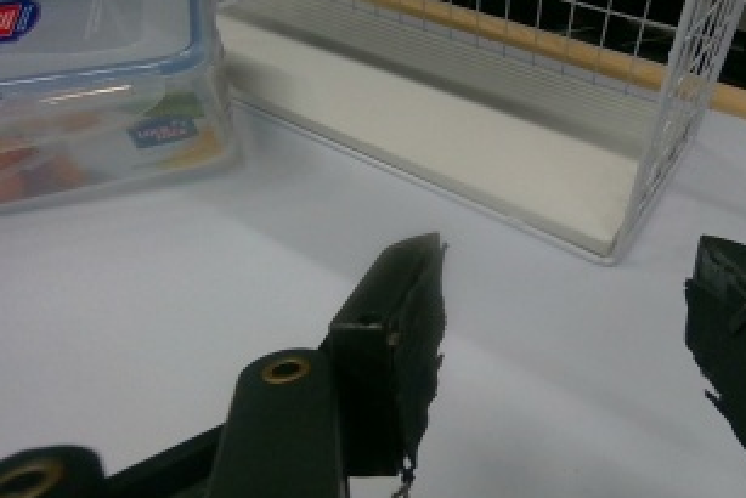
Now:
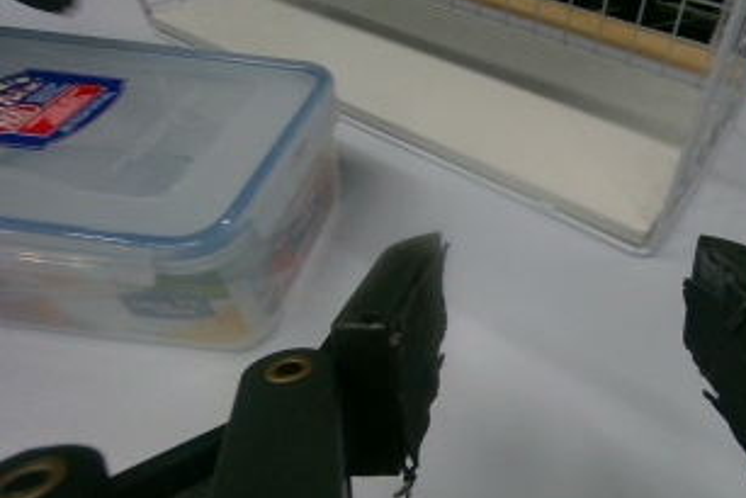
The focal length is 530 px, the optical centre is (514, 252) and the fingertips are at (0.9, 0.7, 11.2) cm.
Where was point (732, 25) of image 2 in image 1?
[677, 49]
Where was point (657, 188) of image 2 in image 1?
[619, 200]
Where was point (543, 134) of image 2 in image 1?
[510, 151]
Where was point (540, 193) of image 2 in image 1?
[508, 207]
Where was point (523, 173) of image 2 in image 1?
[492, 188]
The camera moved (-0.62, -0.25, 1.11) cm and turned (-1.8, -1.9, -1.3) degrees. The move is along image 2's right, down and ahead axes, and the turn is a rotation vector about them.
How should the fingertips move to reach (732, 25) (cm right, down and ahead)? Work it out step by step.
In image 1: (677, 49)
Lens distortion: small
With the camera's turn undone = (677, 49) rotated by (1.8, 1.9, 1.3) degrees = (704, 31)
Disparity in x = 704 - 732 = -28 px
Pixels from centre = 704 - 514 = 190 px
Depth = (focal length · move right - pixels from centre · move ahead) / disparity = (530 · (-0.62) - 190 · 1.11) / (-28) = (-328.6 - 210.9) / (-28) = -539.5 / (-28) = 19.3 cm
Right of the camera = (x - centre x) · depth / focal length = (732 - 514) · 19.3 / 530 = 7.9 cm
Down from the camera = (y - centre y) · depth / focal length = (25 - 252) · 19.3 / 530 = -8.3 cm
From the fingertips = (right, down, depth) - fingertips = (7.9, -8.3, 19.3) - (0.9, 0.7, 11.2) = (7.0, -9.0, 8.1) cm
Between the fingers? no
